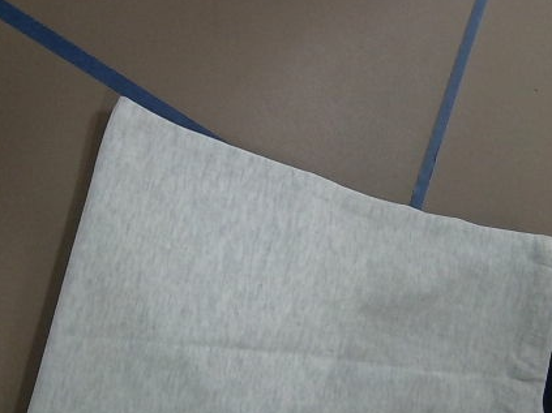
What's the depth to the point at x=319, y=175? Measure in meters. Approximately 0.380 meters.
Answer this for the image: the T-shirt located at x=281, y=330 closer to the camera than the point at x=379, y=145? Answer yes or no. yes
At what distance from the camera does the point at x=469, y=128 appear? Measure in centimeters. I'd estimate 44.8 centimeters.
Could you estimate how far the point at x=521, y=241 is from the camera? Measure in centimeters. The point at x=521, y=241 sits about 45.1 centimeters away.
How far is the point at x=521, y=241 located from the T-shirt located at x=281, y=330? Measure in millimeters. Around 208 millimeters, point to point.
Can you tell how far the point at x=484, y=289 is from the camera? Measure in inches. I'd say 16.8 inches.
